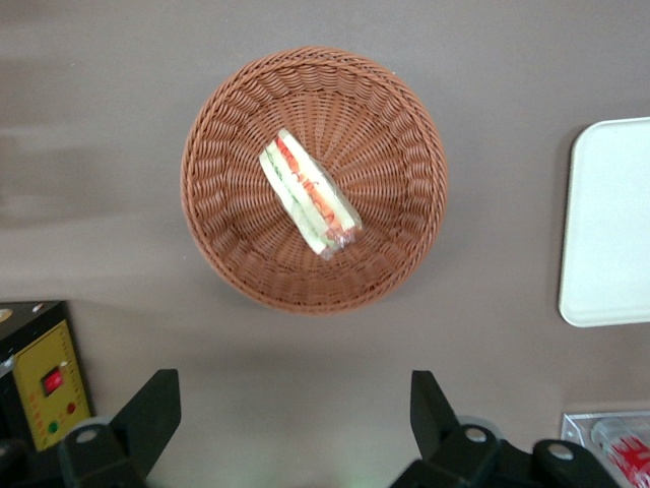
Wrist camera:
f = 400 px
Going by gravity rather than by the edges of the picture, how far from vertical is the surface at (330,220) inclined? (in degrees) 58
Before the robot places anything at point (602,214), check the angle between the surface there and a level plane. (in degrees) 0
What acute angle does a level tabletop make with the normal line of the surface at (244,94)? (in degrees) 27
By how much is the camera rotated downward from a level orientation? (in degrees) 74
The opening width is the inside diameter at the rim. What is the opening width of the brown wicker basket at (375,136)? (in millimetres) 273
